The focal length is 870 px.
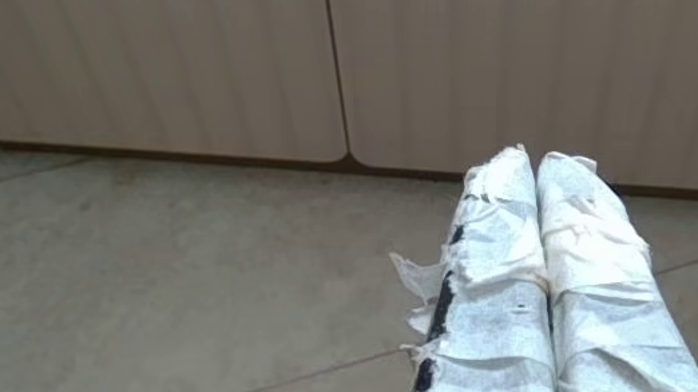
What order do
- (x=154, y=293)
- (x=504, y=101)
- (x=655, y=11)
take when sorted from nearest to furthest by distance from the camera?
(x=655, y=11) → (x=504, y=101) → (x=154, y=293)

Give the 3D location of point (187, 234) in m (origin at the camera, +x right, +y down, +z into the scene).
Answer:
(-0.163, 0.043, 0.947)

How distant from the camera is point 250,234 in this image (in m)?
0.939

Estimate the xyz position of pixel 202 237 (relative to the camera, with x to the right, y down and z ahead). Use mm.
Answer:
(-147, 46, 943)

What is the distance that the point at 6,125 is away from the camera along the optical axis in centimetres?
96.7

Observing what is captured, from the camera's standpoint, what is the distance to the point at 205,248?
93.4 cm

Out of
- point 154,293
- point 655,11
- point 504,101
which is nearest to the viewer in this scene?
point 655,11

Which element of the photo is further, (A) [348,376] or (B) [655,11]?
(A) [348,376]

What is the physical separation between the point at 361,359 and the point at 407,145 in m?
0.219

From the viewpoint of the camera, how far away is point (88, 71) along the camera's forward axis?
87.9 cm

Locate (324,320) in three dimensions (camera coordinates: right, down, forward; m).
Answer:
(-0.020, 0.123, 0.864)

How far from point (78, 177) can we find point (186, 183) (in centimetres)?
12.1

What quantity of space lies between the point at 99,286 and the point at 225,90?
23.7 cm

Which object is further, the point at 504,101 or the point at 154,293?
the point at 154,293

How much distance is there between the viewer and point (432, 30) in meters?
0.760

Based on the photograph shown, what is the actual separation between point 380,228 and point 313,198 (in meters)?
0.085

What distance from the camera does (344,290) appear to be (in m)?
0.883

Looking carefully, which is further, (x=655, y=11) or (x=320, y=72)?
(x=320, y=72)

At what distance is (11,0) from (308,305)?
0.381 meters

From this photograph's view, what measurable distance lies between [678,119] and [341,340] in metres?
0.381

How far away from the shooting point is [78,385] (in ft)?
2.769

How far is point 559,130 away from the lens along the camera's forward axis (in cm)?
83.1

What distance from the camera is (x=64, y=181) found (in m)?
1.013
